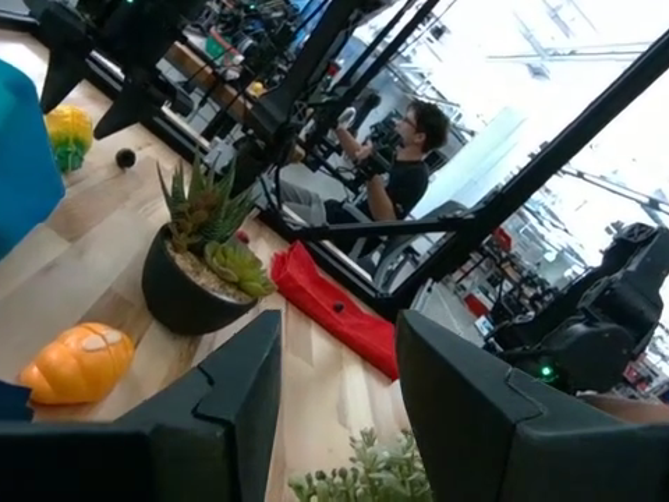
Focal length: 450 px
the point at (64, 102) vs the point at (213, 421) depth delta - 19.7 in
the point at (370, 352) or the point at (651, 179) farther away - The point at (651, 179)
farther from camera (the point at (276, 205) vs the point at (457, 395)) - The point at (276, 205)
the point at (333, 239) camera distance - 31.5 in
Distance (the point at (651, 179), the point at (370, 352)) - 170.2 in
